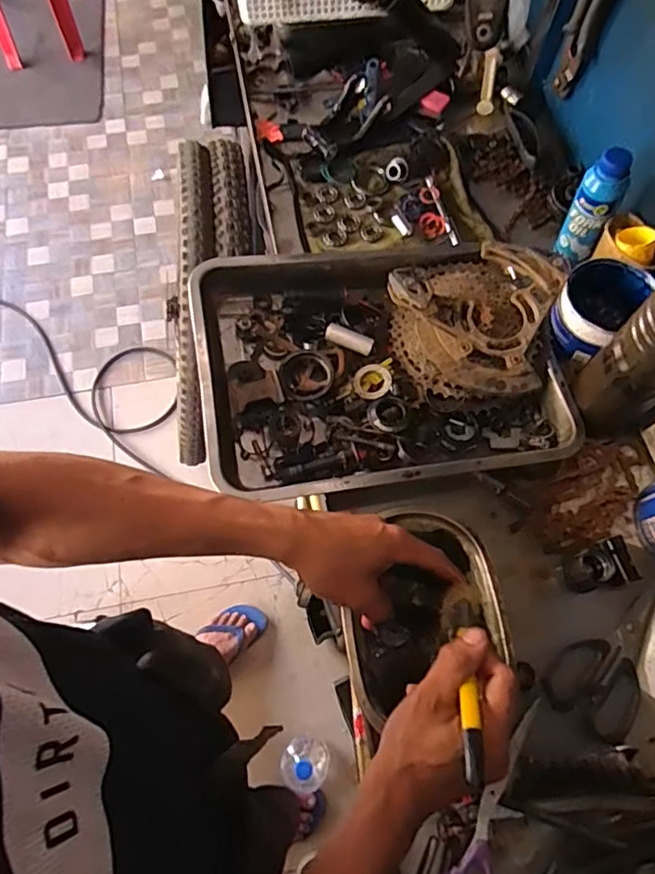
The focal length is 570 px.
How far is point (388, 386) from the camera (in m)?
0.600
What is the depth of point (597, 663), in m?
0.562
